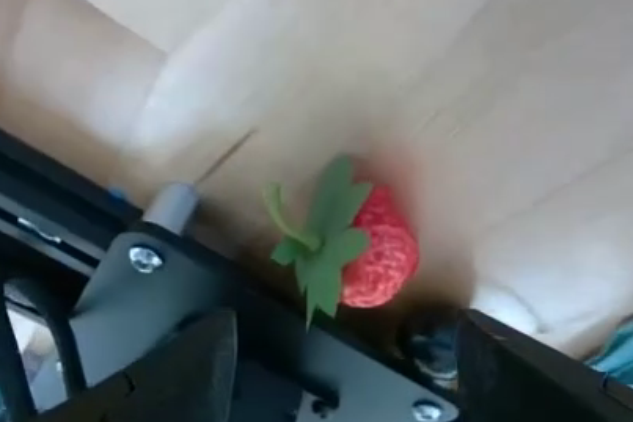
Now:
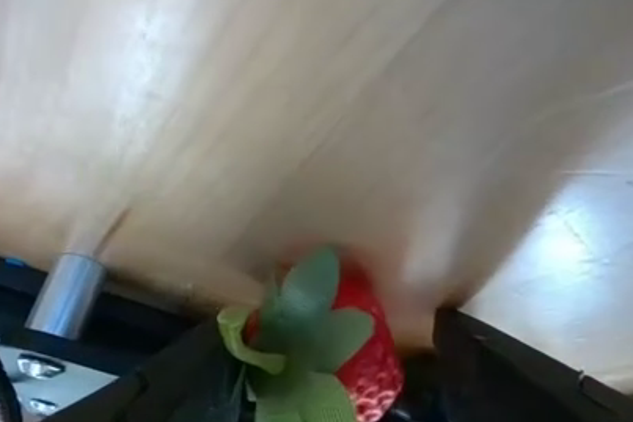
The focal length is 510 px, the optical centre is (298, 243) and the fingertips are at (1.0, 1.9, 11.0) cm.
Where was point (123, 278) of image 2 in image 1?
[208, 214]
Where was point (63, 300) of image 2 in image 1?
[165, 216]
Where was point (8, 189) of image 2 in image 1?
[164, 108]
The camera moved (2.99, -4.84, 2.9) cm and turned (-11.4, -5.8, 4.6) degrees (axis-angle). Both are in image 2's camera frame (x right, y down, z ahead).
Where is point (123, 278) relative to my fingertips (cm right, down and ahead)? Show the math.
In image 1: (208, 214)
Lens distortion: small
Without the rotation = (208, 214) rotated by (11.4, 5.8, -4.6) degrees = (252, 116)
Parallax in y = 116 − 278 = -162 px
Pixels from centre = 116 − 243 = -127 px
Depth = (focal length × move down − pixels from centre × move ahead) / parallax = (510 × (-4.84) − (-127) × 2.9) / (-162) = (-2468.4 − (-368.3)) / (-162) = -2100.1 / (-162) = 13.0 cm
Right of the camera = (x − centre x) × depth / focal length = (123 − 298) × 13.0 / 510 = -4.5 cm
Down from the camera = (y − centre y) × depth / focal length = (278 − 243) × 13.0 / 510 = 0.9 cm
From the fingertips = (right, down, depth) − fingertips = (-4.5, 0.9, 13.0) − (1.0, 1.9, 11.0) = (-5.5, -1.0, 2.0) cm
If I closed now, would that point be between the fingertips? no
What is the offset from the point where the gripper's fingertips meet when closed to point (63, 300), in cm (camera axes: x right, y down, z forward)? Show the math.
In image 1: (165, 216)
Lens distortion: small
Without the rotation = (165, 216) rotated by (11.4, 5.8, -4.6) degrees = (210, 122)
Parallax in y = 122 − 300 = -178 px
Pixels from centre = 122 − 243 = -121 px
Depth = (focal length × move down − pixels from centre × move ahead) / parallax = (510 × (-4.84) − (-121) × 2.9) / (-178) = (-2468.4 − (-350.9)) / (-178) = -2117.5 / (-178) = 11.9 cm
Right of the camera = (x − centre x) × depth / focal length = (63 − 298) × 11.9 / 510 = -5.5 cm
Down from the camera = (y − centre y) × depth / focal length = (300 − 243) × 11.9 / 510 = 1.3 cm
From the fingertips = (right, down, depth) − fingertips = (-5.5, 1.3, 11.9) − (1.0, 1.9, 11.0) = (-6.5, -0.6, 0.9) cm
If I closed now, would that point be between the fingertips? no
